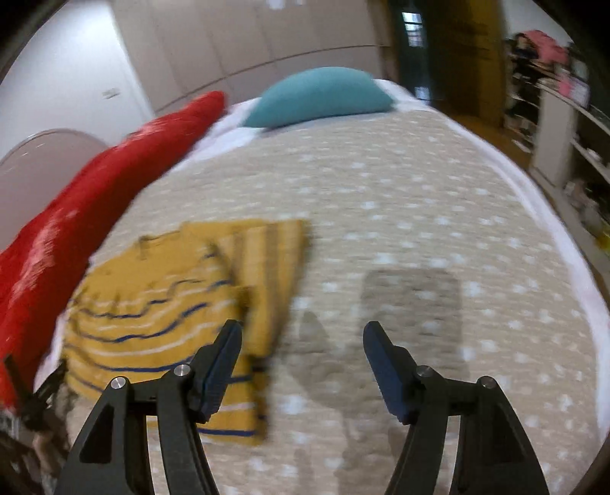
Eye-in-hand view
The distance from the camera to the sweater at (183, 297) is 0.241 m.
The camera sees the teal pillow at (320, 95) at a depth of 0.508 m.
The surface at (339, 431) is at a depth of 0.148 m.
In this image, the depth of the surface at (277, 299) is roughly 0.226 m.
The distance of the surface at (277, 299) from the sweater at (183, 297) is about 0.112 m.
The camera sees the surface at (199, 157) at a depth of 0.656 m.
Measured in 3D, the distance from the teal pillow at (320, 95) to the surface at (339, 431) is 0.678 m.
